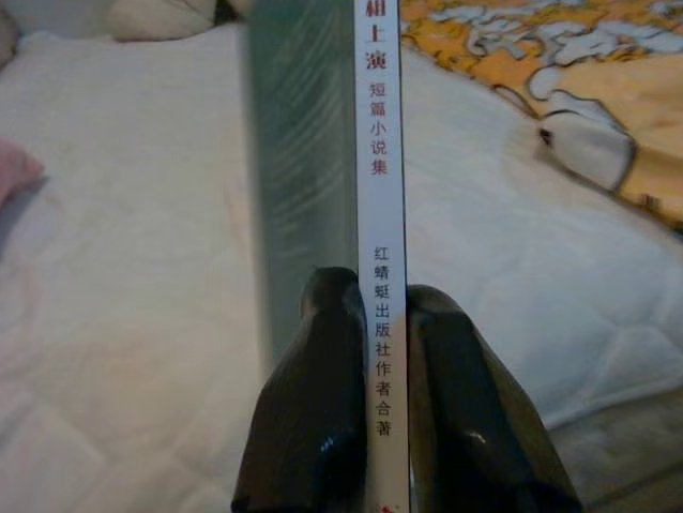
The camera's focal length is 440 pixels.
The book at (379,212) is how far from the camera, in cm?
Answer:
8cm
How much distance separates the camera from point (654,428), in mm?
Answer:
376mm
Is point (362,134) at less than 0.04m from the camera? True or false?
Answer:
false
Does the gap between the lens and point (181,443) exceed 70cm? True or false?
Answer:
false
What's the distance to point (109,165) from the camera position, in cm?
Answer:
51cm
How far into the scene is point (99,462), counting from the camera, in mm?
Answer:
267mm
